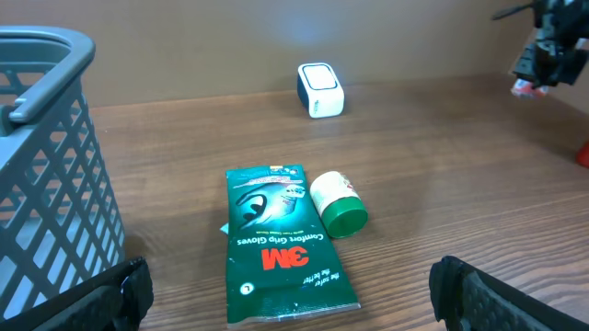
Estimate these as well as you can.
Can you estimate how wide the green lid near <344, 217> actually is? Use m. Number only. 0.060
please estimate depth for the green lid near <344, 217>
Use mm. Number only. 421
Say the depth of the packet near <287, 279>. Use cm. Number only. 34.0
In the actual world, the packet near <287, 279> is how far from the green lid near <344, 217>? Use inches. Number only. 4.9
